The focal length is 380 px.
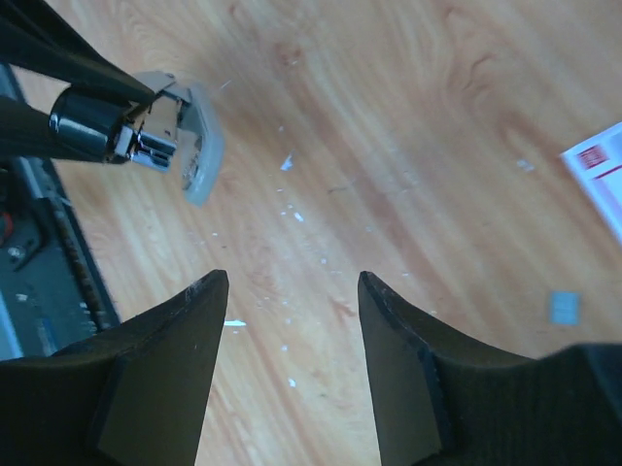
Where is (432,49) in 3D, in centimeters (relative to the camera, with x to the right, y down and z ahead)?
(8.2, -11.9, 24.7)

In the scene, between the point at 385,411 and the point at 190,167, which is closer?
the point at 385,411

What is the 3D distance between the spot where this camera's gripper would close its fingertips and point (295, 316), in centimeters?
14.4

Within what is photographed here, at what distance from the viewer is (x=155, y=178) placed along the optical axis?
347 mm

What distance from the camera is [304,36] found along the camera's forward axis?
28.6 cm

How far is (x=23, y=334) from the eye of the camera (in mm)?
418

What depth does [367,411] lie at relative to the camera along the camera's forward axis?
262 mm

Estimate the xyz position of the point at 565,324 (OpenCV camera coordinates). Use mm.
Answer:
(148, 54, 215)

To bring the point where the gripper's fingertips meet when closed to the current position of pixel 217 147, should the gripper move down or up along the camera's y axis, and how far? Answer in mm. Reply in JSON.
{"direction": "up", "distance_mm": 58}

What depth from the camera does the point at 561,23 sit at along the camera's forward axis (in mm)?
218

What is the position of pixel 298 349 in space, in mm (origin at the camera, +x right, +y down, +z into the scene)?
(-7, 89, 284)

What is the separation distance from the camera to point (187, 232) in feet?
1.084

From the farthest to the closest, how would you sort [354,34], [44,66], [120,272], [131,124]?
[120,272], [354,34], [131,124], [44,66]

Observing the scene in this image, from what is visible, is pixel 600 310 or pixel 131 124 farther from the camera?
pixel 600 310

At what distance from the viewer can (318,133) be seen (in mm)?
281

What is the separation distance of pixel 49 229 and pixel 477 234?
1.395ft

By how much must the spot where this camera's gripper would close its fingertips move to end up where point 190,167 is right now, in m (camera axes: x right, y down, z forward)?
(-0.048, -0.049, 0.026)

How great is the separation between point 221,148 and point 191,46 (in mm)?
210

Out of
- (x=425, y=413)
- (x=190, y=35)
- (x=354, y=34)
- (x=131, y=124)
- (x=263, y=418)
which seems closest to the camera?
(x=425, y=413)

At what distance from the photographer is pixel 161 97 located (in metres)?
0.217

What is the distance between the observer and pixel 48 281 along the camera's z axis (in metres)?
0.405

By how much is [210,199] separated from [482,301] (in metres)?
0.221

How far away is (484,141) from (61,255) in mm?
416

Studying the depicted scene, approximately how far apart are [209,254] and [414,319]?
0.251m

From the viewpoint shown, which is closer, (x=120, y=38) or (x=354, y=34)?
(x=354, y=34)

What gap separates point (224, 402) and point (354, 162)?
22.0 centimetres

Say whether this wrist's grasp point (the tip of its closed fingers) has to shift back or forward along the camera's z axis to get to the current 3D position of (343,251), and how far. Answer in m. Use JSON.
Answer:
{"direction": "forward", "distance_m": 0.122}
